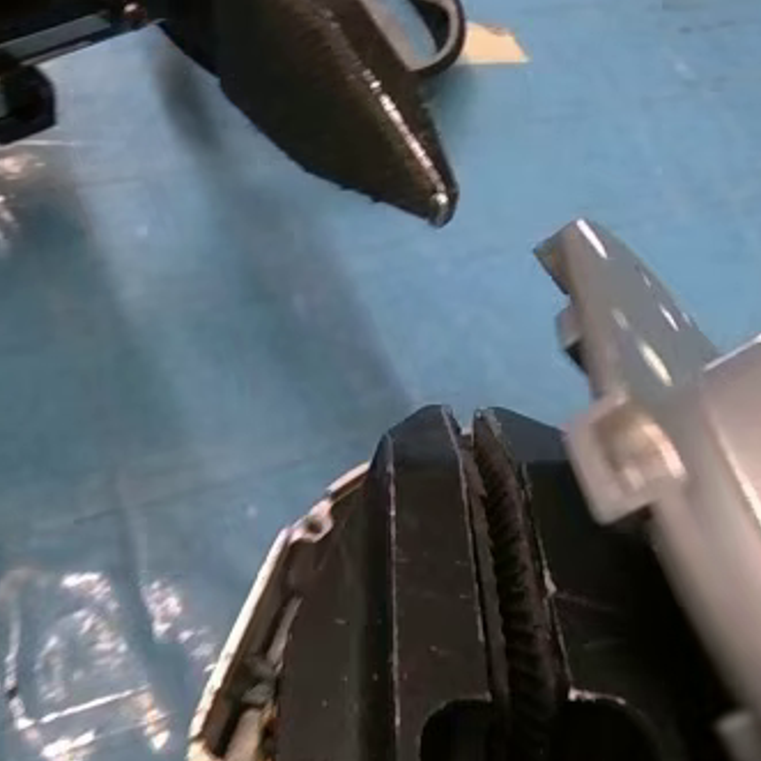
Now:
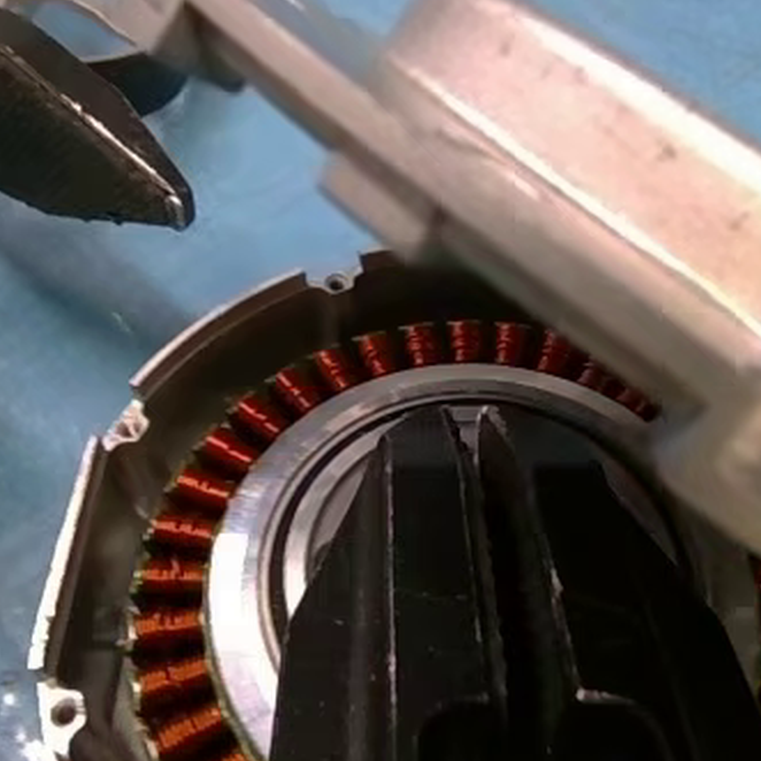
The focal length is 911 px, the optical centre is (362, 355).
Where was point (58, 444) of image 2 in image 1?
[217, 398]
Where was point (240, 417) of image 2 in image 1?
hidden
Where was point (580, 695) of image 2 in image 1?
on the gripper
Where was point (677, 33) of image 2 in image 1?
out of view
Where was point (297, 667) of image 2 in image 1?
on the gripper
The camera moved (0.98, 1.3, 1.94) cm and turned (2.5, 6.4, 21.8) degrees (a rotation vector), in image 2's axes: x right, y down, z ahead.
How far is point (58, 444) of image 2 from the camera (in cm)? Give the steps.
Match in image 1: (217, 398)
Lens distortion: small
Without the rotation = (217, 398) rotated by (-2.5, -6.4, -21.8) degrees = (147, 510)
Parallax in x = 147 − 58 = 89 px
Pixels from centre = 147 − 362 = -215 px
Depth = (focal length × move right − pixels from centre × move ahead) ÷ parallax = (911 × 0.98 − (-215) × 1.94) ÷ 89 = (892.78 − (-417.1)) ÷ 89 = 1309.88 ÷ 89 = 14.7 cm
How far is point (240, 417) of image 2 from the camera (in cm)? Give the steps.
Match in image 1: hidden, so can't triangulate
Depth by eye ≈ 10.8 cm
